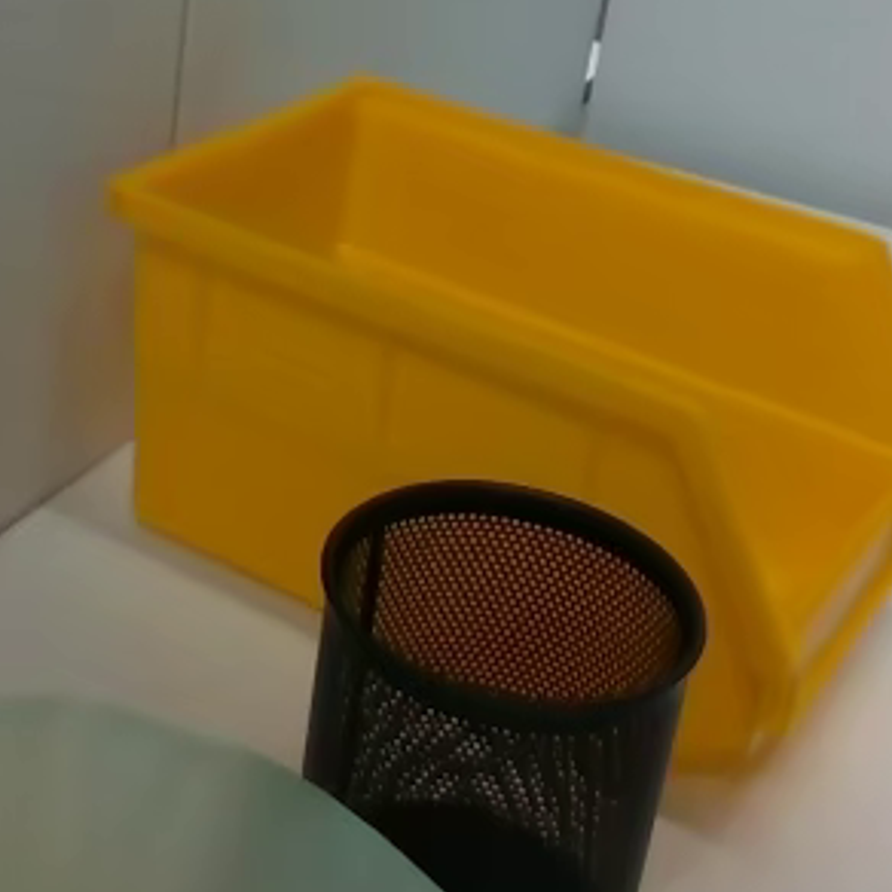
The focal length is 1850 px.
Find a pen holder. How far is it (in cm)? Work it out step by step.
Pixel: (505, 731)
Endpoints: (312, 699), (661, 790)
Apparent size = √((661 − 312)² + (790 − 699)²) = 361 px
Actual size ≈ 7.6 cm
Depth = focal length × actual size ÷ apparent size = 1850 × 7.6 ÷ 361 = 38.9 cm
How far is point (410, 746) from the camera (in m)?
0.384
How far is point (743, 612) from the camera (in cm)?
46.1
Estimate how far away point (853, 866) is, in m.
0.487
